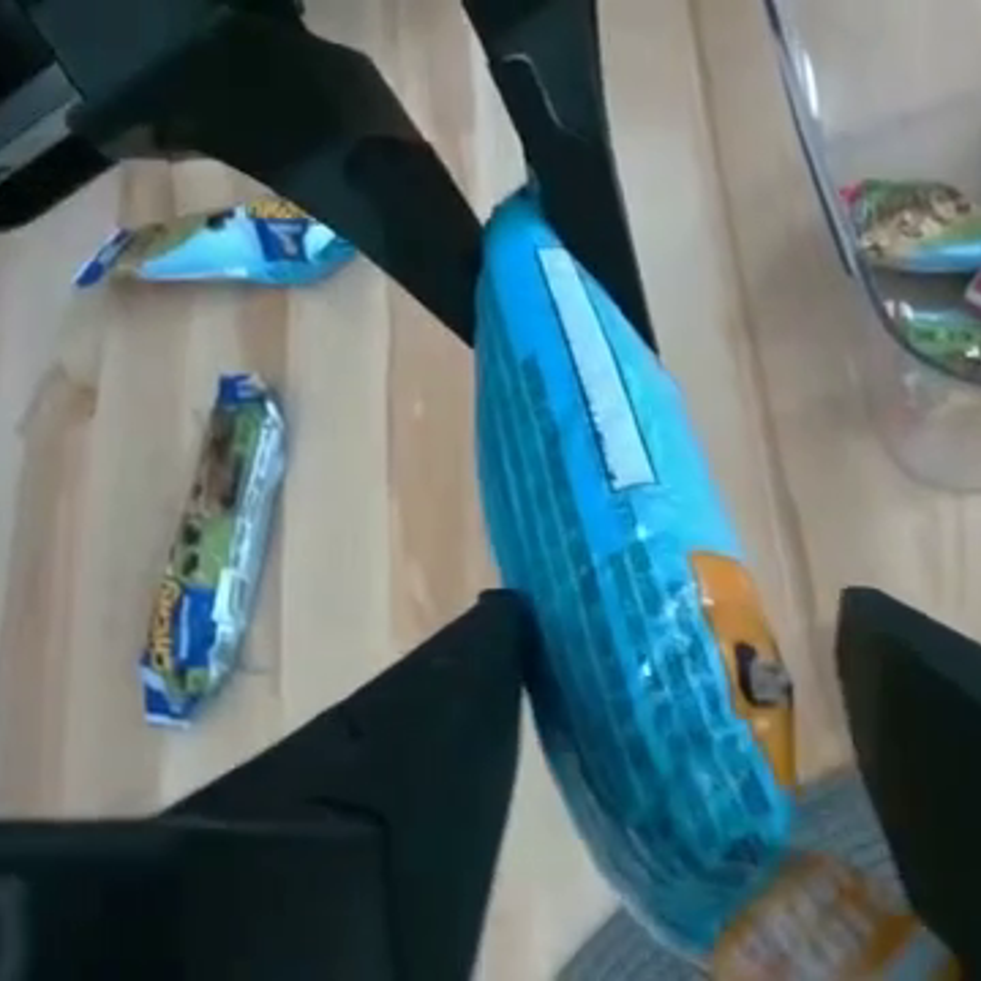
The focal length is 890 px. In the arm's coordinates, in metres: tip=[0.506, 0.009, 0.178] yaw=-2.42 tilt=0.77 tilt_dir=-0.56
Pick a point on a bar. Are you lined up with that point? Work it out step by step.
Bar: at (609, 519)
Going straight down, the gripper lands at: (705, 640)
Gap right in the image ~ -0.008 m
Gap up in the image ~ 0.011 m
Image right, in the arm's axes = (cos(yaw), sin(yaw)) = (cos(-2.42), sin(-2.42)) = (-0.751, -0.661)
Image up, in the arm's axes = (-sin(yaw), cos(yaw)) = (0.661, -0.751)
Move = gap right * image right + gap up * image up = -0.008 * (-0.751, -0.661) + 0.011 * (0.661, -0.751) = (0.013, -0.003) m
New position = tip + move = (0.506, 0.009) + (0.013, -0.003) = (0.519, 0.006) m
Distance to move = sqrt(0.013**2 + (-0.003)**2) = 0.013 m
Lined up (within 0.02 m)? 0.013 < 0.02, so yes
